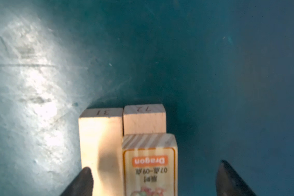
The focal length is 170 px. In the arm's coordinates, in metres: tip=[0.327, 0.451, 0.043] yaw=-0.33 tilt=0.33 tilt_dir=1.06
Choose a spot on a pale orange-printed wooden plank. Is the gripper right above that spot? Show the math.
Pale orange-printed wooden plank: at (149, 191)
Spot straight below the gripper: (144, 174)
Gap right in the image ≈ 0.002 m
Gap up in the image ≈ -0.008 m
Image right, in the arm's axes = (cos(yaw), sin(yaw)) = (cos(-0.33), sin(-0.33)) = (0.946, -0.324)
Image up, in the arm's axes = (-sin(yaw), cos(yaw)) = (0.324, 0.946)
Move = gap right × image right + gap up × image up = 0.002 × (0.946, -0.324) + (-0.008) × (0.324, 0.946) = (-0.001, -0.008) m
New position = tip + move = (0.327, 0.451) + (-0.001, -0.008) = (0.326, 0.443) m
Length of the move = √((-0.001)² + (-0.008)²) = 0.008 m
Lined up (within 0.02 m)? 0.008 < 0.02, so yes
